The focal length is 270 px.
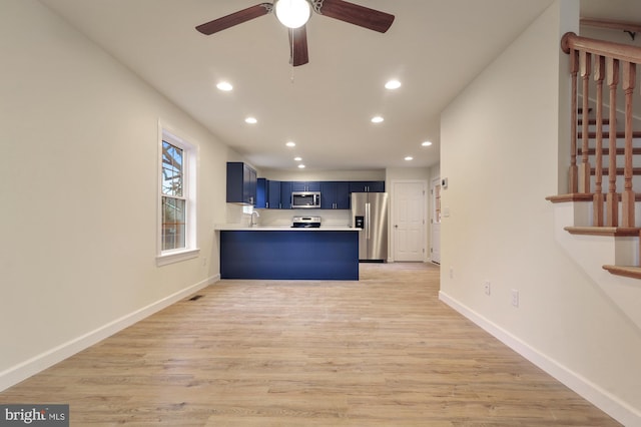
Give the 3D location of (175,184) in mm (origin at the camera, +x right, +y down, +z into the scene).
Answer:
(-1919, -378, 3518)

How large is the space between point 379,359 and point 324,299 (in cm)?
153

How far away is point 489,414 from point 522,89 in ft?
7.06

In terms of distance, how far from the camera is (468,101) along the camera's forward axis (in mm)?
2725

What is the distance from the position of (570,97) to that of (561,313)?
1.35 m

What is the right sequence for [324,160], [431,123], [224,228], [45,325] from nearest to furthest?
[45,325] → [431,123] → [224,228] → [324,160]

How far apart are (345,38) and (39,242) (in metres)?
2.53

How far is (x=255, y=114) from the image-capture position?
3.45 m

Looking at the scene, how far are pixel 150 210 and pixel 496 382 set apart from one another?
10.8ft

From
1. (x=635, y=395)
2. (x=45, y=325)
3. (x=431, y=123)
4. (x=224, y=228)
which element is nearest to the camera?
(x=635, y=395)

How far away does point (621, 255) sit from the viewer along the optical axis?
1338mm

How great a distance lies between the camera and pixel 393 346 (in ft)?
6.88

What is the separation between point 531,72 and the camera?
189 cm

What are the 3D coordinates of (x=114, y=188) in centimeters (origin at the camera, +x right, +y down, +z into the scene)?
(-180, -21, 232)

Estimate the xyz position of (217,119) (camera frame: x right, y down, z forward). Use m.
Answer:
(-1.41, -1.29, 3.64)

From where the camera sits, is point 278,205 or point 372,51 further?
point 278,205

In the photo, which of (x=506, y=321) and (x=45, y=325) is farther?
(x=506, y=321)

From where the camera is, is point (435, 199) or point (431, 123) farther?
point (435, 199)

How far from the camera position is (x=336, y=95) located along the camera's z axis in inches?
116

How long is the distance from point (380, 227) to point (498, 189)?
4.38 metres

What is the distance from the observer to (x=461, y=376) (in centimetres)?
169

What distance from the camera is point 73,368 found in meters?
1.76

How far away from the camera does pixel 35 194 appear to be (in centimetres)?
170
